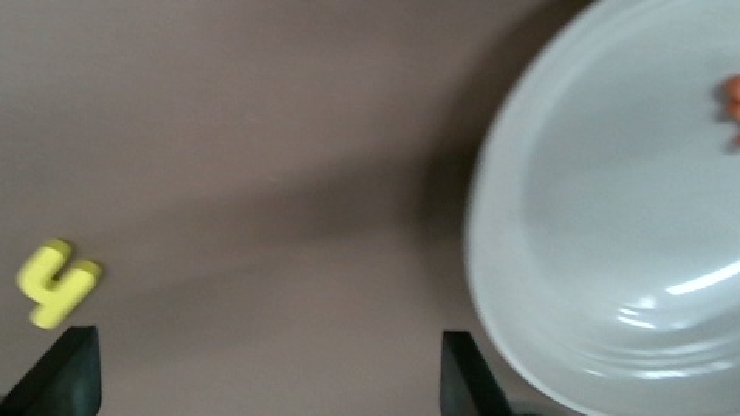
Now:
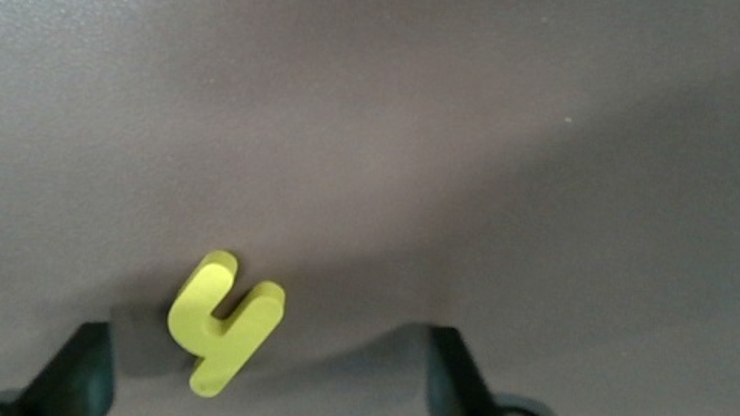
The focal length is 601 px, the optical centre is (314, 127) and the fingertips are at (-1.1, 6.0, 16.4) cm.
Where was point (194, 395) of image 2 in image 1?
[39, 327]
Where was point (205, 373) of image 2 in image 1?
[43, 313]
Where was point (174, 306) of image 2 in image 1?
[20, 272]
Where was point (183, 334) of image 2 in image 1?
[28, 289]
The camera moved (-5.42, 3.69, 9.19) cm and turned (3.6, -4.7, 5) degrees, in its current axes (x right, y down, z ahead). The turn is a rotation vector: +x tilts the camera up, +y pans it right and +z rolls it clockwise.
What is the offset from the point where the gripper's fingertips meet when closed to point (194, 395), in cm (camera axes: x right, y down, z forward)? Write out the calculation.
In image 1: (39, 327)
Lens distortion: small
Corrected for the turn = (39, 327) rotated by (-3.6, 4.7, -5) degrees = (110, 384)
Shift in x = 110 - 194 = -84 px
Pixels from centre = 110 - 314 = -204 px
Depth = (focal length * move right - pixels from centre * move ahead) / shift = (601 * (-5.42) - (-204) * 9.19) / (-84) = (-3257.42 - (-1874.76)) / (-84) = -1382.66 / (-84) = 16.5 cm
Right of the camera = (x - centre x) * depth / focal length = (194 - 314) * 16.5 / 601 = -3.3 cm
Down from the camera = (y - centre y) * depth / focal length = (395 - 127) * 16.5 / 601 = 7.4 cm
Offset = (right, down, depth) - fingertips = (-3.3, 7.4, 16.5) - (-1.1, 6.0, 16.4) = (-2.2, 1.4, 0.1) cm
Between the fingers? maybe
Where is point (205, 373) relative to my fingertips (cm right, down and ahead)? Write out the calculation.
In image 1: (43, 313)
Lens distortion: small
Corrected for the turn = (43, 313) rotated by (-3.6, 4.7, -5) degrees = (113, 369)
Shift in x = 113 - 205 = -92 px
Pixels from centre = 113 - 314 = -201 px
Depth = (focal length * move right - pixels from centre * move ahead) / shift = (601 * (-5.42) - (-201) * 9.19) / (-92) = (-3257.42 - (-1847.19)) / (-92) = -1410.23 / (-92) = 15.3 cm
Right of the camera = (x - centre x) * depth / focal length = (205 - 314) * 15.3 / 601 = -2.8 cm
Down from the camera = (y - centre y) * depth / focal length = (373 - 127) * 15.3 / 601 = 6.3 cm
Offset = (right, down, depth) - fingertips = (-2.8, 6.3, 15.3) - (-1.1, 6.0, 16.4) = (-1.7, 0.3, -1.1) cm
Between the fingers? yes
